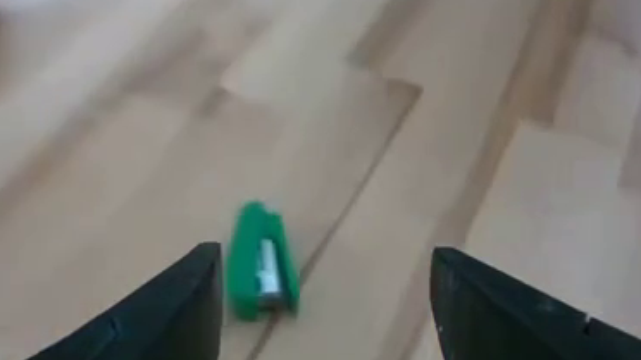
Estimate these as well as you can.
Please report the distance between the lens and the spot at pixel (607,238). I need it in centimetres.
approx. 24 cm
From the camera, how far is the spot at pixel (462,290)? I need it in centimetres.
approx. 9 cm
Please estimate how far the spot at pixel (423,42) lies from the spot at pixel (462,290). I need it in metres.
approx. 0.26 m
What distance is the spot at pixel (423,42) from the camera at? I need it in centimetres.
approx. 33 cm
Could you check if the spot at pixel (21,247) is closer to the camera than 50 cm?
yes
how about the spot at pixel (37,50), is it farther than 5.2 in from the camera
yes
